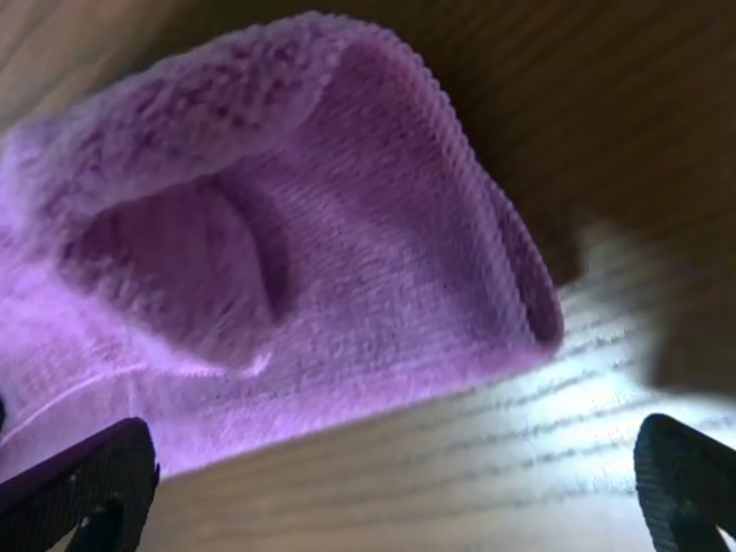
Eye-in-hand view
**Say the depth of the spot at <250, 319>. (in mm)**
About 116 mm from the camera.

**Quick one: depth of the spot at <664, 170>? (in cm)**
8.9 cm or so.

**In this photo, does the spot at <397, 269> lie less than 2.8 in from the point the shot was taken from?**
no

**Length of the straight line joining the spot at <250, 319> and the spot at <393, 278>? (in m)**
About 0.035 m apart.

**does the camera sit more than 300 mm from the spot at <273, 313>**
no

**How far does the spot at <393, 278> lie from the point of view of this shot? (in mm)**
Approximately 107 mm.

